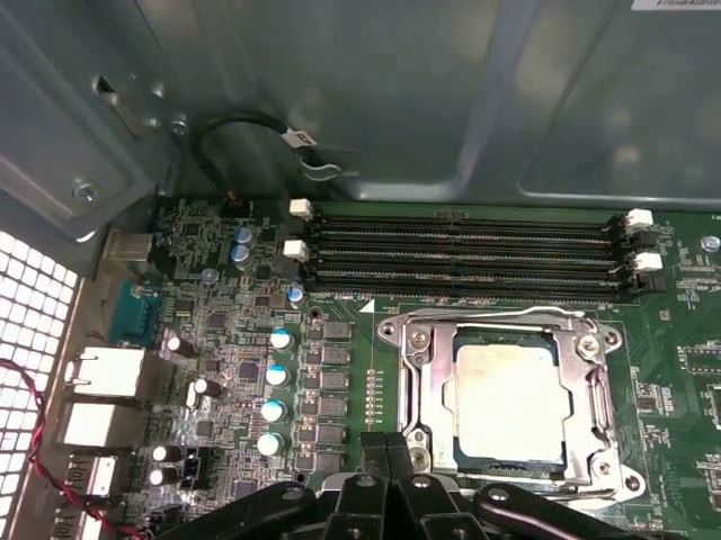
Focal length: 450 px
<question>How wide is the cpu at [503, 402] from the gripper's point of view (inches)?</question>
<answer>About 1.8 inches.</answer>
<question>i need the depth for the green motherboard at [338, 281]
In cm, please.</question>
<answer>About 19.8 centimetres.</answer>
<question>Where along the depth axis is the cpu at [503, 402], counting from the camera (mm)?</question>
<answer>The depth is 173 millimetres.</answer>
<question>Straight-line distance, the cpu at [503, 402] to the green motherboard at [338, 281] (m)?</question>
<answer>About 0.084 metres, straight-line.</answer>
